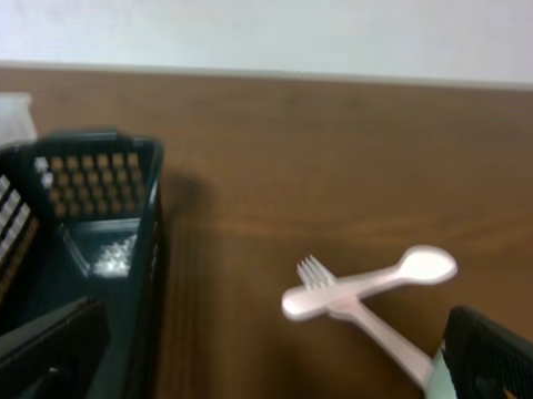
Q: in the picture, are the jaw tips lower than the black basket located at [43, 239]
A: yes
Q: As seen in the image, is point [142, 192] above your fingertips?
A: yes
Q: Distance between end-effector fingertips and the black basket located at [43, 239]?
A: 0.298 metres
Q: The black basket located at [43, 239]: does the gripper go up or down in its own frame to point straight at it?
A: down
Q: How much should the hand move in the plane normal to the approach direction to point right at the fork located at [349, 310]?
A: 0.057 metres right; 0.123 metres down
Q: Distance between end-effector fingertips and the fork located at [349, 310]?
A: 0.198 metres
